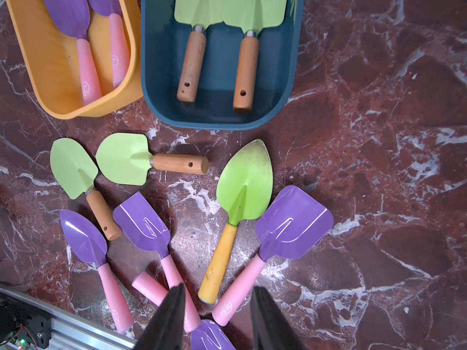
1. If the wooden handle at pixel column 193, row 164 and the purple blade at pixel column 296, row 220 traded places, would the purple blade end up to the right or left of the wooden handle?
a: left b: right
a
2. If a cover slid in from the right edge of the image, would the wooden handle be hidden after or before the purple blade?
a: after b: before
a
3. Sweeping upward from the bottom border of the picture, would the wooden handle be reached after the purple blade?
a: yes b: no
a
